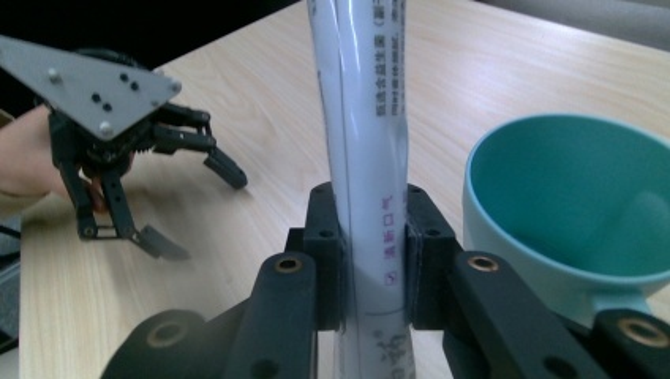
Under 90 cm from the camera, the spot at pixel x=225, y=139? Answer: yep
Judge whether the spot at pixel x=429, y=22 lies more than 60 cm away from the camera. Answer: nope
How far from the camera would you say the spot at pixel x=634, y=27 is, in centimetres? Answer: 122.4 cm
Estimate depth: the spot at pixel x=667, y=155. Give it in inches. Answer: 5.4 in
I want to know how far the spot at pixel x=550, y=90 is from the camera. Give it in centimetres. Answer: 32.8 cm
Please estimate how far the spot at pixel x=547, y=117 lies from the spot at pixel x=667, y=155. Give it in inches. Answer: 1.8 in
